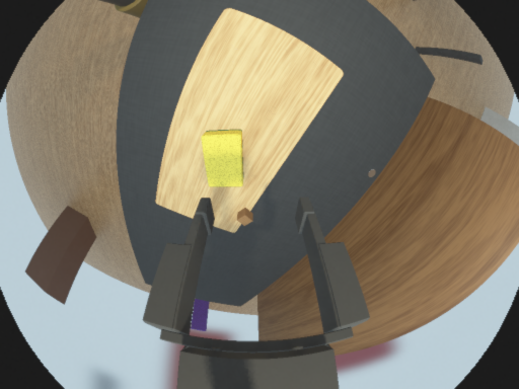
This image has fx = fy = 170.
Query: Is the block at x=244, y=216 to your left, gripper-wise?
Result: Yes
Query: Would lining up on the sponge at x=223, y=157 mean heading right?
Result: No
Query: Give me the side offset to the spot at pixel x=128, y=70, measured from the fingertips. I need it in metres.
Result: 0.257 m left or so.
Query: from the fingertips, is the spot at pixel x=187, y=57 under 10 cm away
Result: No
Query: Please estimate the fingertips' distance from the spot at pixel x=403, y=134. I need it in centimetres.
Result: About 43.8 cm straight-line.
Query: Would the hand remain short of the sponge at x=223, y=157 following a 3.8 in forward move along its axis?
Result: Yes
